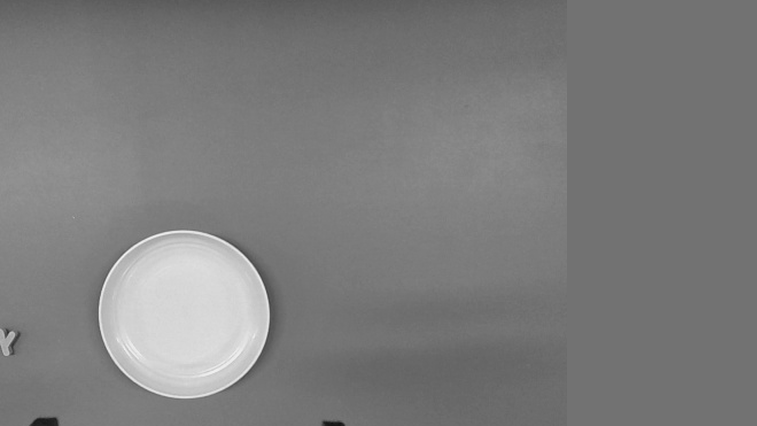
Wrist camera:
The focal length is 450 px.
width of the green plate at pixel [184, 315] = 20.0 centimeters.
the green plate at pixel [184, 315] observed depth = 53.6 centimeters.
